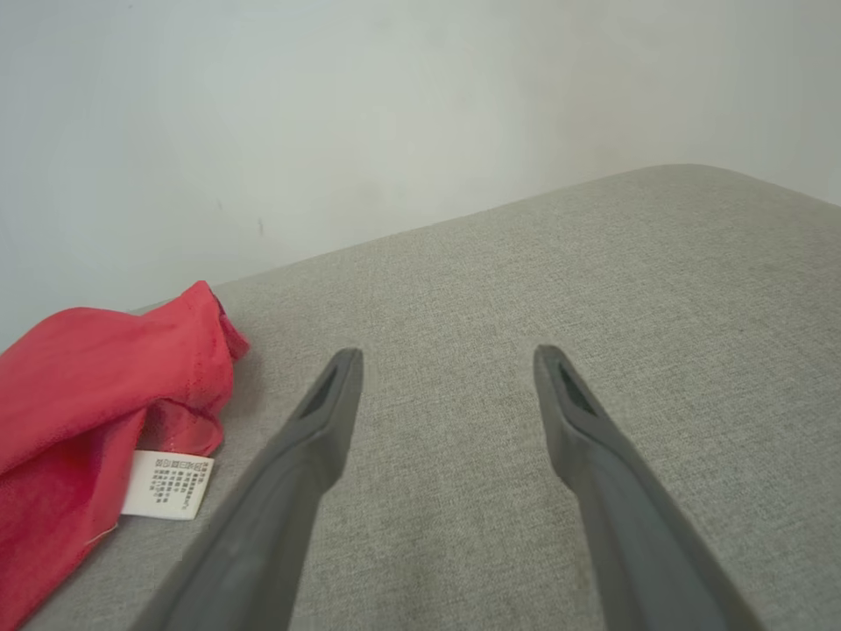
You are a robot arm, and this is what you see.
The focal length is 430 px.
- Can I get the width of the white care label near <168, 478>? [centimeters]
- I'd estimate 3.2 centimeters.
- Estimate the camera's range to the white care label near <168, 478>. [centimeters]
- Somewhere near 17.8 centimeters.
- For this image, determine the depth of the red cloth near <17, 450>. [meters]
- Depth: 0.157 meters.
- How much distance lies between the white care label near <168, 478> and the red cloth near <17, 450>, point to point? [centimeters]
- About 5.4 centimeters apart.
